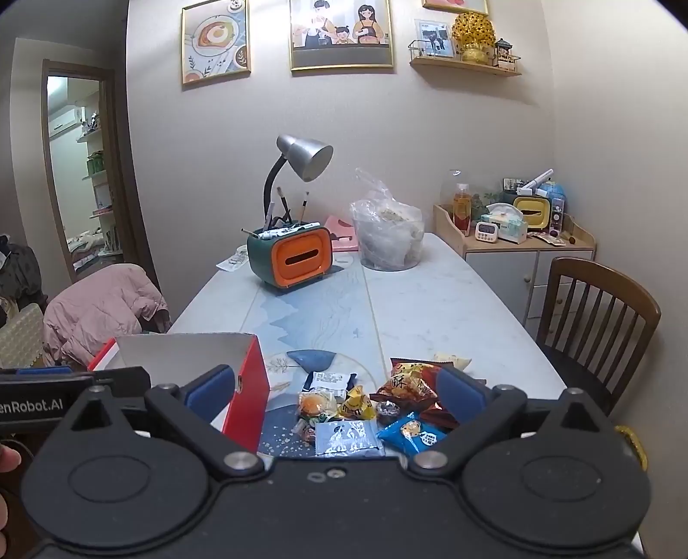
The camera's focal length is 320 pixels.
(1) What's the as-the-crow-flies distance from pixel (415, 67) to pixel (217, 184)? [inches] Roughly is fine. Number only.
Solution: 36
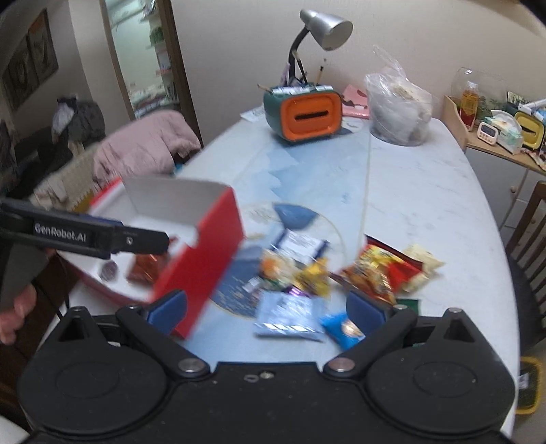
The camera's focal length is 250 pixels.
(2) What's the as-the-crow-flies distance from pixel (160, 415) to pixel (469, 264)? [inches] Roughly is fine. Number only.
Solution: 19
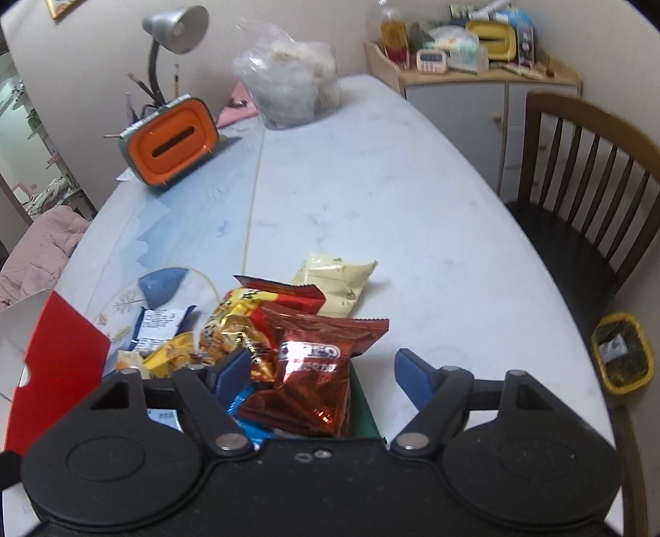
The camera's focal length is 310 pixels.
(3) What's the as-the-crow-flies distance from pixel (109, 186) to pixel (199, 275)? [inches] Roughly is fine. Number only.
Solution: 43
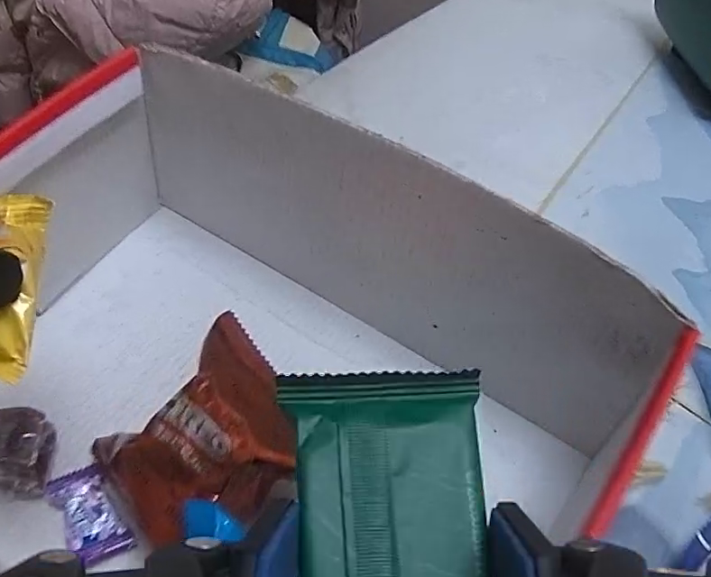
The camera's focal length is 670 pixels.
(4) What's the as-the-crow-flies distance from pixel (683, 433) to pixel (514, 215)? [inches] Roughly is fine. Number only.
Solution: 6
